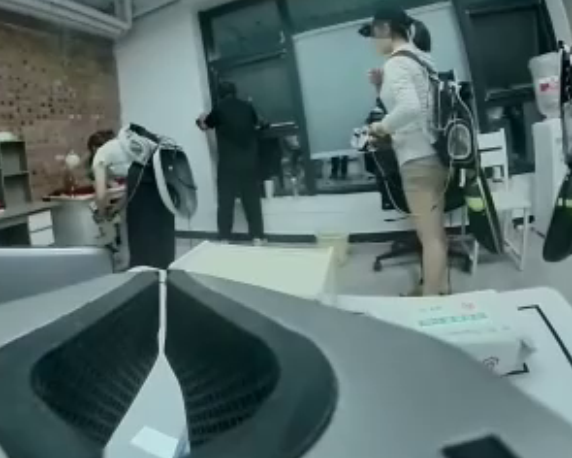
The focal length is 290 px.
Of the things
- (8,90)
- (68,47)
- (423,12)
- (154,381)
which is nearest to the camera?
(154,381)

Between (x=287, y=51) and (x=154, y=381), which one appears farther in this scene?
(x=287, y=51)

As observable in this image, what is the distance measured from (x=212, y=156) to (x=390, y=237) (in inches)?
72.44

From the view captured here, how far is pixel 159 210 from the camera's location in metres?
1.587

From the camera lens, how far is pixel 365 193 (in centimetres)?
280.4

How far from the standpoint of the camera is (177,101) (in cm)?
268.3

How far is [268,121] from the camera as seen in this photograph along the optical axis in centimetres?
285.4

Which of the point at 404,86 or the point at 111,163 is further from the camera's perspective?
the point at 111,163

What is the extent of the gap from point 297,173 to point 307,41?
128.9 cm

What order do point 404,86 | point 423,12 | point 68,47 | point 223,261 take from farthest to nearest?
point 423,12, point 68,47, point 404,86, point 223,261

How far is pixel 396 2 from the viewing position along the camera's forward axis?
2.357 metres

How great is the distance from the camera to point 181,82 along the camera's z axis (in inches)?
102.80

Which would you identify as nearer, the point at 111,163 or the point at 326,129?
the point at 111,163

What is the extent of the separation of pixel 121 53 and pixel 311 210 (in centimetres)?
271.7

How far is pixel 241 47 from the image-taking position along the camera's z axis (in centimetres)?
264.6

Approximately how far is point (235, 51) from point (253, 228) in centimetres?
179.8

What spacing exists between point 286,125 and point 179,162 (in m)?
1.537

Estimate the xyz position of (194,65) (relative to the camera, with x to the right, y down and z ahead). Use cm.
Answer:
(-82.7, -161.7, 254.0)

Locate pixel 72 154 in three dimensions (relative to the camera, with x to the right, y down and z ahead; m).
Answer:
(-1.804, -0.555, 2.030)

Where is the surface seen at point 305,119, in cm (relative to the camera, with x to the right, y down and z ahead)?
(22.7, -101.5, 279.4)

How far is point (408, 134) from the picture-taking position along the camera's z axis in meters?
1.370

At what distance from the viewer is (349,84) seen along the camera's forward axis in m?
2.658

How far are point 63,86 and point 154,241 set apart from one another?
1.898 meters
